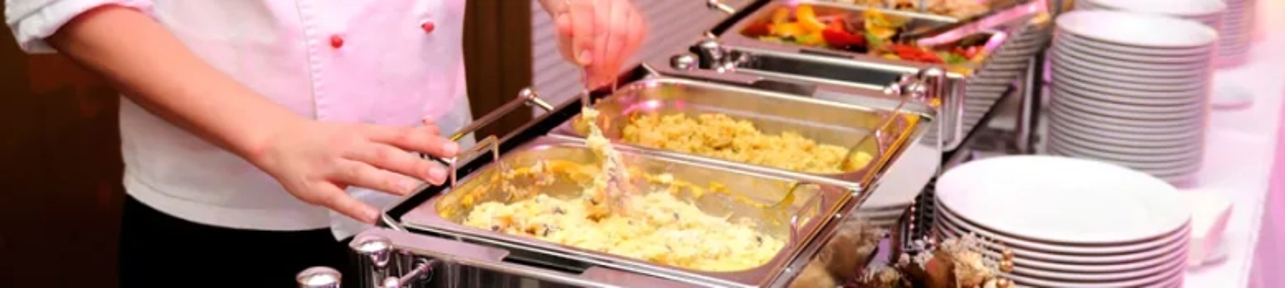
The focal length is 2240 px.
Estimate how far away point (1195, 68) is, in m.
2.42
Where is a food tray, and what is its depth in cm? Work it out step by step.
Location: (765, 120)
Opposite edges: (557, 127), (920, 134)
Apparent size = √((920 − 557)² + (134 − 127)²) = 363 px
True size ≈ 35.7 cm
Depth = focal length × true size / apparent size = 2240 × 35.7 / 363 = 220.3 cm
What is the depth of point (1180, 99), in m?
2.41
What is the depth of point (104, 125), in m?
2.69
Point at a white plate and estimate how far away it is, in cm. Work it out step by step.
Location: (1078, 260)
Opposite edges: (933, 227), (1180, 260)
Apparent size = √((1180 − 933)² + (260 − 227)²) = 249 px
True size ≈ 22.2 cm
Depth = focal length × true size / apparent size = 2240 × 22.2 / 249 = 199.7 cm
